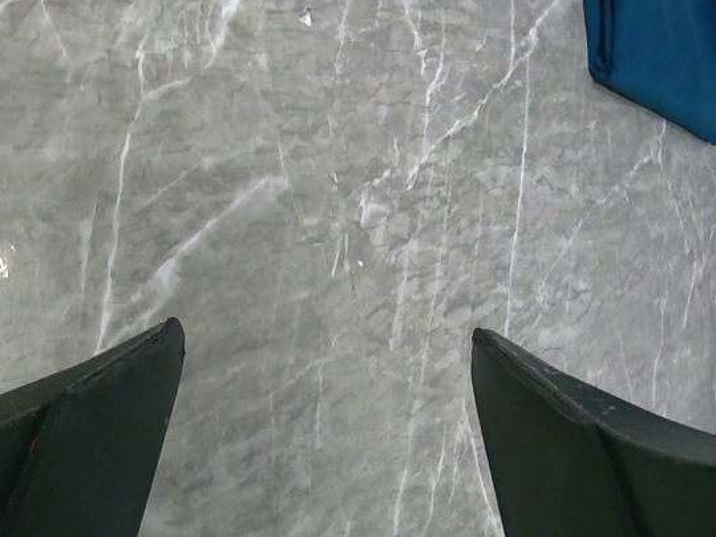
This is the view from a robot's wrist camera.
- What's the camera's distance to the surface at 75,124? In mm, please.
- Close to 249 millimetres.
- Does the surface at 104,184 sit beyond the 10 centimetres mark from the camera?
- yep
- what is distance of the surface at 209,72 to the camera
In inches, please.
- Approximately 11.4 inches.
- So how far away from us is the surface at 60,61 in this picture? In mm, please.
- It's 249 millimetres away.
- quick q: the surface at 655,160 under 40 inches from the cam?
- yep
